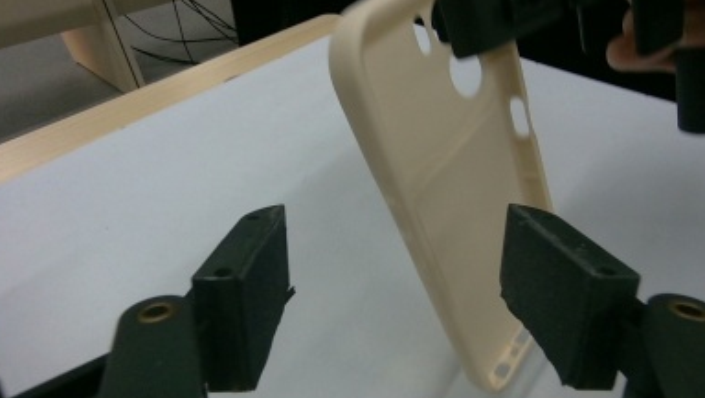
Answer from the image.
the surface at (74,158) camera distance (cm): 35.3
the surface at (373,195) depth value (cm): 32.0
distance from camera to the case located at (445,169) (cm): 15.3
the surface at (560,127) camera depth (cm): 38.5
